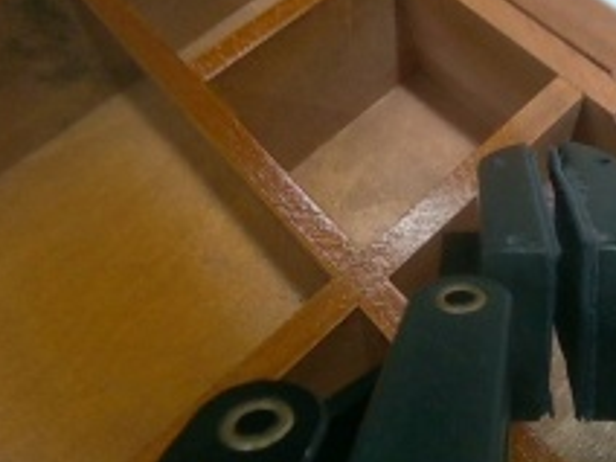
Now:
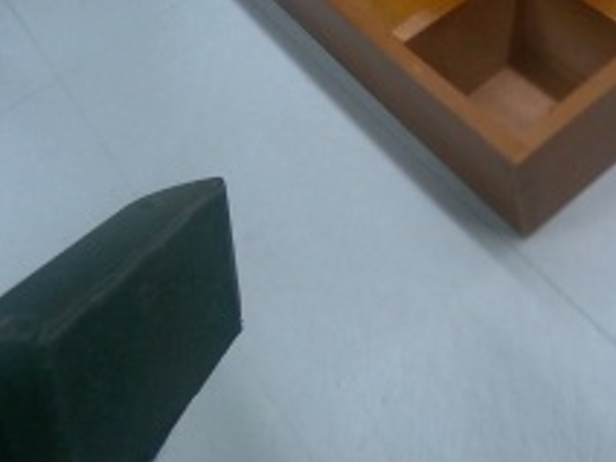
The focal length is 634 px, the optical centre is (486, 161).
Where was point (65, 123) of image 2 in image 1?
out of view
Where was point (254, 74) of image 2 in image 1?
out of view
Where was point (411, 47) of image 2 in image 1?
out of view
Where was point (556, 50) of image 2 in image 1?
out of view
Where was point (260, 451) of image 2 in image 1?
out of view
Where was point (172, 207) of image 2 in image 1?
on the gripper
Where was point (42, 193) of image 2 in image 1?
out of view
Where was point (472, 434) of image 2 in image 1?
out of view
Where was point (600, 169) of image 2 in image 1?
out of view
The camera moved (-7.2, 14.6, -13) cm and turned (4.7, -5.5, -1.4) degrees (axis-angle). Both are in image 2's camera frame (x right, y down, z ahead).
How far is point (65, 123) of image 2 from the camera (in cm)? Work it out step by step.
Match in image 1: out of view, so can't triangulate
Depth by eye ≈ 27.9 cm
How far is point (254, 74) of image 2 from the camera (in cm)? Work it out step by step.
Match in image 1: out of view, so can't triangulate
Depth by eye ≈ 28.1 cm
